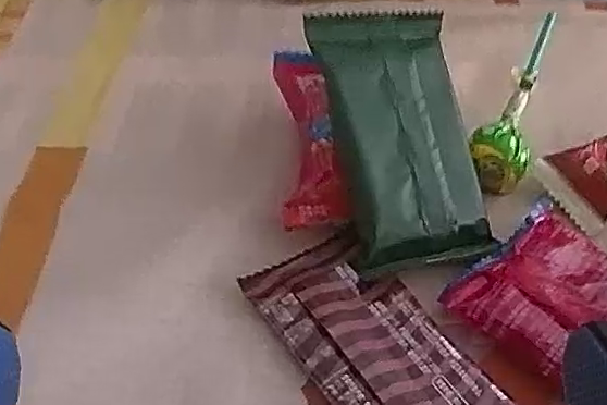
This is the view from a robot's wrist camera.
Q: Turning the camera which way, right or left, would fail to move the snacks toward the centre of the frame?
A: left
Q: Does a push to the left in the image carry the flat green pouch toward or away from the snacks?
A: away from
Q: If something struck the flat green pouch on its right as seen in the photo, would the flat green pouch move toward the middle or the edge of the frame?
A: the middle
